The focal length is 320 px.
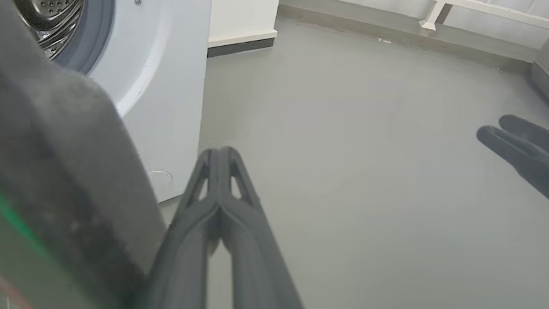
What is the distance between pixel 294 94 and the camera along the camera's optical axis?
1.142 m

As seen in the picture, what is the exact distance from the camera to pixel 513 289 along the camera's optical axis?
75.8cm

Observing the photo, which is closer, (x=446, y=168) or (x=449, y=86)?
(x=446, y=168)

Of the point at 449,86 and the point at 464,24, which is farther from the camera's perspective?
the point at 464,24

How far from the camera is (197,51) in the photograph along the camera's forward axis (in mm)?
463

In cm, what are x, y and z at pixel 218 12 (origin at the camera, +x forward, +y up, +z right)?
(110.3, 51.4, -20.4)

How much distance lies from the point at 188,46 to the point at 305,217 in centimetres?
49.0

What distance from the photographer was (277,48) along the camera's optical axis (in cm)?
138.4

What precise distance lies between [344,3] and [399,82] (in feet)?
2.450

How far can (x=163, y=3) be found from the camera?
39.6cm

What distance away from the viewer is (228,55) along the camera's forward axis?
4.099 ft

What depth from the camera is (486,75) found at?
62.97 inches

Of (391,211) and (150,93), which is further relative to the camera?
(391,211)

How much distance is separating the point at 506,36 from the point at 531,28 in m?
0.115

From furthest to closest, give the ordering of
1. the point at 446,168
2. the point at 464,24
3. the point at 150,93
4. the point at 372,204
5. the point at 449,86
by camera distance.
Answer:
1. the point at 464,24
2. the point at 449,86
3. the point at 446,168
4. the point at 372,204
5. the point at 150,93

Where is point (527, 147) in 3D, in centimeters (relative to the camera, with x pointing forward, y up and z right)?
(23.0, 0.5, 17.0)

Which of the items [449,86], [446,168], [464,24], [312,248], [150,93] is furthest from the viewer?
[464,24]

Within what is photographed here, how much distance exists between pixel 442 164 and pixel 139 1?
3.165 feet

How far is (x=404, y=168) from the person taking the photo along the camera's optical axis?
3.202 ft

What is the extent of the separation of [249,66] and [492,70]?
4.111 ft

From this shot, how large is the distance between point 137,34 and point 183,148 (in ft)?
0.797

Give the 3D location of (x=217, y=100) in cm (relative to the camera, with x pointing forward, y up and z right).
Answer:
(102.1, 17.5, -19.1)

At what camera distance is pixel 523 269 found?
805mm
